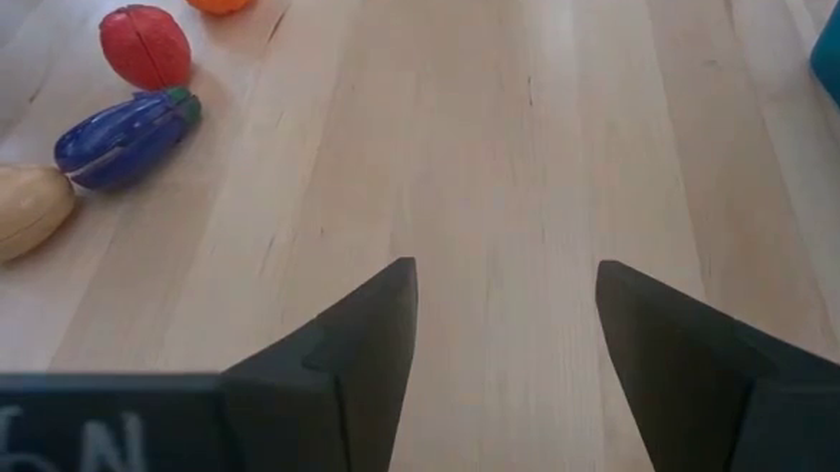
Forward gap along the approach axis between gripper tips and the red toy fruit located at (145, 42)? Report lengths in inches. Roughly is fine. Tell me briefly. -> Roughly 7in.
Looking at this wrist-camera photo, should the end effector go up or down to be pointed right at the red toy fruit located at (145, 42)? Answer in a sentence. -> That's a move up.
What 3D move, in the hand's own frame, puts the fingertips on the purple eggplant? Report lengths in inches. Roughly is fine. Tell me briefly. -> 7in left, 0in up and 5in forward in the hand's frame.
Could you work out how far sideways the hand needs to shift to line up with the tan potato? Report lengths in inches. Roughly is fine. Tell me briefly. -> Probably 8in left.
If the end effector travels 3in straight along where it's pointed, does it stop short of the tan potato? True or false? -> True.
